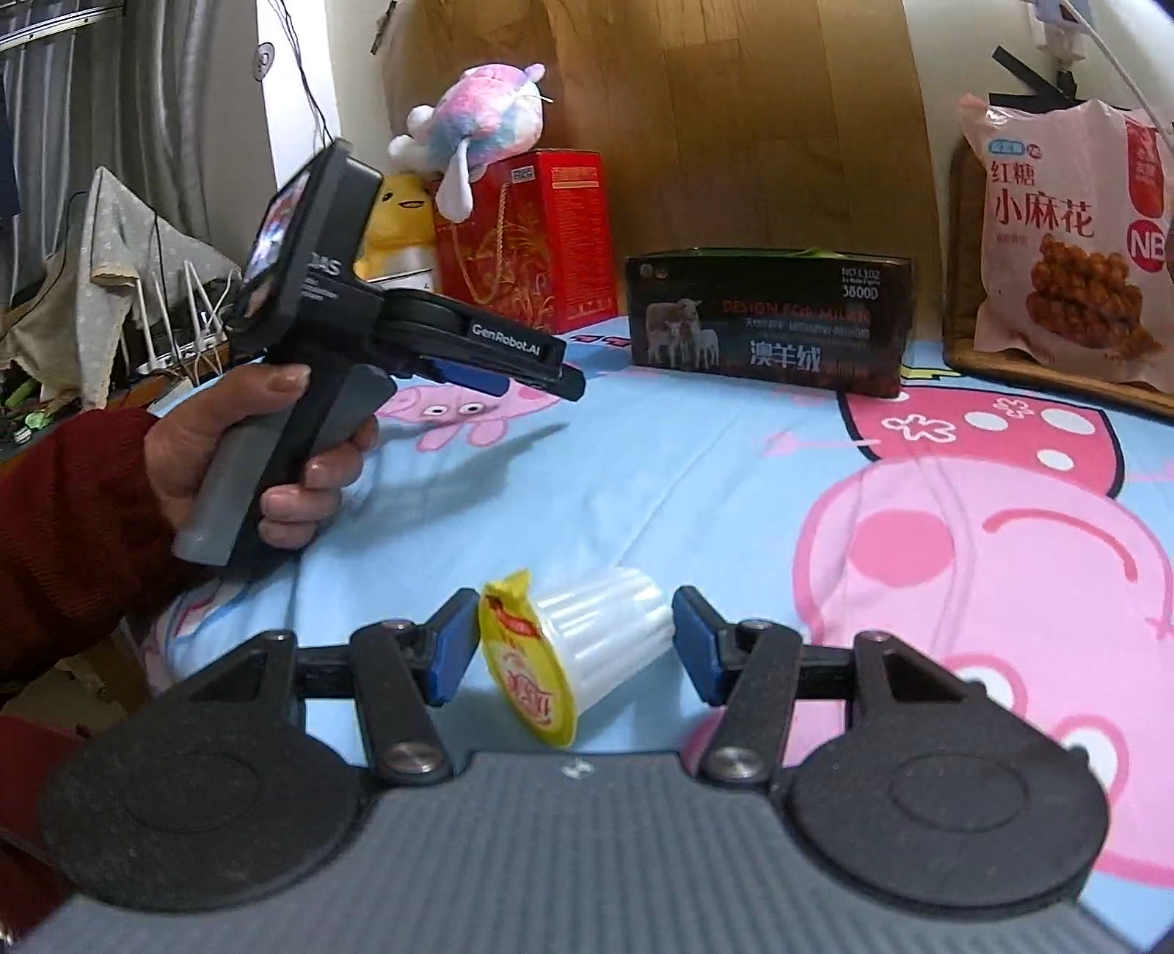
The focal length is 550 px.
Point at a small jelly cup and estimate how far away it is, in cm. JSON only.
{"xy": [587, 652], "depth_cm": 11.3}
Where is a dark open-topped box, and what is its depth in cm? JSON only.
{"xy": [771, 315], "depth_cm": 32.7}
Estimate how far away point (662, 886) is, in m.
0.038
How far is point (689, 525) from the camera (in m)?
0.214
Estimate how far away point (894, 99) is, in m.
0.349
